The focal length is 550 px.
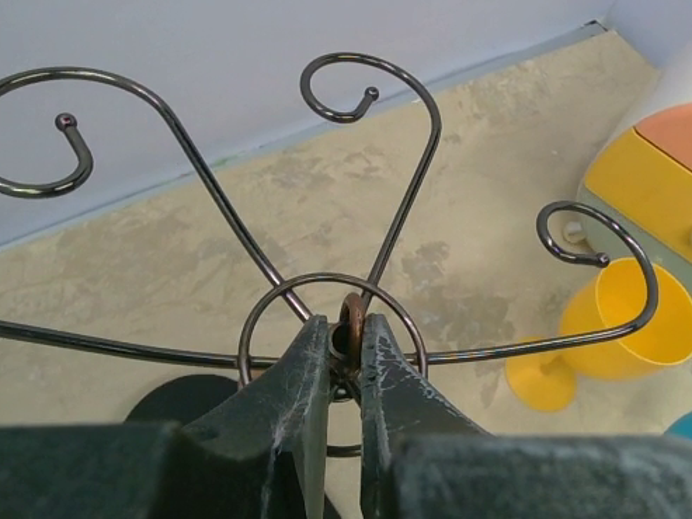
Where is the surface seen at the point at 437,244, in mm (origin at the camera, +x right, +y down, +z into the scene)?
(97, -16, 574)

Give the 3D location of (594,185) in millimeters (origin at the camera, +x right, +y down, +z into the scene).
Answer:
(242, -72, 514)

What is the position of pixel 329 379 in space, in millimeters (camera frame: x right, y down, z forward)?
(-3, 21, 99)

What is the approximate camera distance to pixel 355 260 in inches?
21.58

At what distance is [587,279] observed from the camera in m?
0.587

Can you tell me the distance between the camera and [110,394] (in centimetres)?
45.2

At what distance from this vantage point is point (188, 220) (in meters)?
0.537

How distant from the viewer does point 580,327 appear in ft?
1.305

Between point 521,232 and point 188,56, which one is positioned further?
point 521,232

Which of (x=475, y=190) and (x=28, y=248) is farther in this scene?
(x=475, y=190)

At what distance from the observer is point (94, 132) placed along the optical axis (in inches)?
18.44

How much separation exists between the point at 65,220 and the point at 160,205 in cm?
8.4

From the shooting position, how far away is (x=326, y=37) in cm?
53.0

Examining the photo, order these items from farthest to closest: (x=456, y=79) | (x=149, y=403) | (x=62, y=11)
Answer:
1. (x=456, y=79)
2. (x=149, y=403)
3. (x=62, y=11)

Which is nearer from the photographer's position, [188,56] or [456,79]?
[188,56]

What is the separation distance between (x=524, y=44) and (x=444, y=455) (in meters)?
0.847

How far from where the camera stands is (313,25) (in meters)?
0.509

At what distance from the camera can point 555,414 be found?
1.672ft

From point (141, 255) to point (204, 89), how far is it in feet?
0.535

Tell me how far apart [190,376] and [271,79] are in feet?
0.950

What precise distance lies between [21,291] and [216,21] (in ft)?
0.921

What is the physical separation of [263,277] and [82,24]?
0.828ft

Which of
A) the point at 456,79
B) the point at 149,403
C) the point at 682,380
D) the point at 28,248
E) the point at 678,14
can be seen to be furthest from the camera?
the point at 678,14
